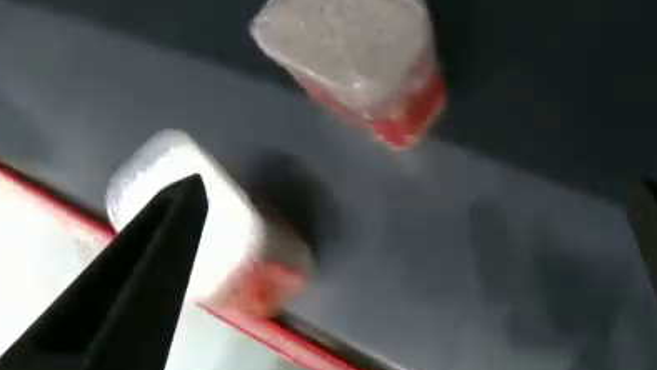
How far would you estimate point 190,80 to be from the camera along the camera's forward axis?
1.343 feet

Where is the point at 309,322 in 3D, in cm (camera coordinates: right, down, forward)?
(-1.1, 8.3, 32.8)

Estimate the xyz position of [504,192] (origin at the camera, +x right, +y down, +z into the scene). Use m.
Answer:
(0.100, 0.004, 0.306)

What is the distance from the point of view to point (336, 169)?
34.9 centimetres

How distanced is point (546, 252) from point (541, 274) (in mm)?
12

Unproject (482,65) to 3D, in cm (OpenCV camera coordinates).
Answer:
(9.5, -7.3, 33.3)

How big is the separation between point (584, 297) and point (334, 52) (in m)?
0.182

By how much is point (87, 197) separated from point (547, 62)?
32.9cm

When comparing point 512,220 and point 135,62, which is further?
point 135,62

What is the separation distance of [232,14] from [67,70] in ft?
0.484

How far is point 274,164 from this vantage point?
0.366m

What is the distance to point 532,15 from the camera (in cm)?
33.0

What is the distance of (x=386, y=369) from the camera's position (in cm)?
30.1

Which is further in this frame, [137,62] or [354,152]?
[137,62]

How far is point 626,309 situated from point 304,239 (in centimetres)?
18.5

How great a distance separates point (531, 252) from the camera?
290 millimetres

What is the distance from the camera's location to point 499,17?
13.28 inches

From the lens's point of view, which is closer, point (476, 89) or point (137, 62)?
point (476, 89)

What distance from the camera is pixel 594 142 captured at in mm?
297

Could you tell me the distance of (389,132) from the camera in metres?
0.314

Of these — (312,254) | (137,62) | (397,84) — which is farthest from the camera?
(137,62)

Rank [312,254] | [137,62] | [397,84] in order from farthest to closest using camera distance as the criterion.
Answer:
[137,62], [312,254], [397,84]
